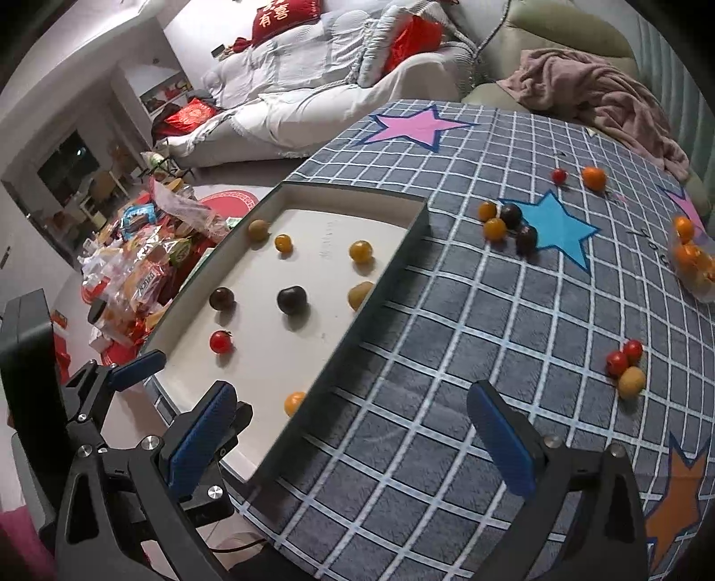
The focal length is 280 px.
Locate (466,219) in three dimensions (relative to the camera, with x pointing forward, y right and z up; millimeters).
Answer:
(264, 123, 92)

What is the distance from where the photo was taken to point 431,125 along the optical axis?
413 millimetres

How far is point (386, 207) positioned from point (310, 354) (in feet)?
0.561

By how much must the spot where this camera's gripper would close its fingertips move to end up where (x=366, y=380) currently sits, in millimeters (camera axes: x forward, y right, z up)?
(74, 10, -20)

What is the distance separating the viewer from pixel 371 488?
0.518 ft

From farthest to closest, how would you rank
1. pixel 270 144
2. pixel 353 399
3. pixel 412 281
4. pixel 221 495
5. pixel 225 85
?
pixel 225 85 > pixel 270 144 > pixel 412 281 > pixel 353 399 > pixel 221 495

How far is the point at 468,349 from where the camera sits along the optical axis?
0.194 meters

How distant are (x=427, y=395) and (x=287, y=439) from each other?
10.3cm

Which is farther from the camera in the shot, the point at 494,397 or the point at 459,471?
the point at 459,471

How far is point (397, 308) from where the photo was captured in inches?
9.02

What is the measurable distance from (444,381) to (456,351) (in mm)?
25

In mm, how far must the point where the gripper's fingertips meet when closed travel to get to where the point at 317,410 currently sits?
84

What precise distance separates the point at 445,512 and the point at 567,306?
19.2cm

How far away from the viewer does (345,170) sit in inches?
14.86

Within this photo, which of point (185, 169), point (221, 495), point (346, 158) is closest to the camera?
point (221, 495)

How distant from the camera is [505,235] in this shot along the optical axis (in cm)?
24.0

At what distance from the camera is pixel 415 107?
47.7 cm

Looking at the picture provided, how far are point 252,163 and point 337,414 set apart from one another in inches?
84.34

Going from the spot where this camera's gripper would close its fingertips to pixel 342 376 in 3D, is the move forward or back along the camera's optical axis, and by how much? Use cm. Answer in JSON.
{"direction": "forward", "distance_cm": 8.0}

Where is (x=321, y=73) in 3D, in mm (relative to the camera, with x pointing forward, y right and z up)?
(1250, -185, 1441)

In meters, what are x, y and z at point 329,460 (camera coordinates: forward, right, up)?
(0.176, -0.015, -0.111)

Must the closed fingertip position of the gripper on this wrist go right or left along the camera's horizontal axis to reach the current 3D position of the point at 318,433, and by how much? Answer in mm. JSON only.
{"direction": "left", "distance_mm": 25}

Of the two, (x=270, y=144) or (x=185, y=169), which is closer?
(x=270, y=144)

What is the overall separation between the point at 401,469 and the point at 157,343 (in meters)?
0.282

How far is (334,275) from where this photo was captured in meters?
0.264

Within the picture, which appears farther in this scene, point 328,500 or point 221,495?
point 328,500

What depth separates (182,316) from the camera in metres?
0.278
